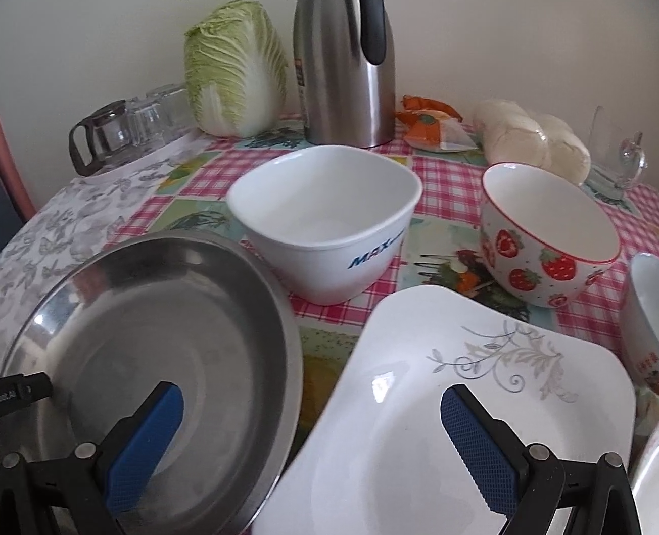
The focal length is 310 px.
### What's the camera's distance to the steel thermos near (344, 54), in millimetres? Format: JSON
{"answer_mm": 293}

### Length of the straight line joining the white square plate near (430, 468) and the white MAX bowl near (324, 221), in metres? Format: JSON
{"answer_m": 0.194}

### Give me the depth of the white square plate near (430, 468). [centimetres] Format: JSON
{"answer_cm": 11.5}

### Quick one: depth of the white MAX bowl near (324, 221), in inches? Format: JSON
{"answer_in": 9.9}

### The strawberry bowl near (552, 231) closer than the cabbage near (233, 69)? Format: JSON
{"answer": true}

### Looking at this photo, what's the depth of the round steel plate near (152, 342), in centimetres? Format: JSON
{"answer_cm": 18.0}

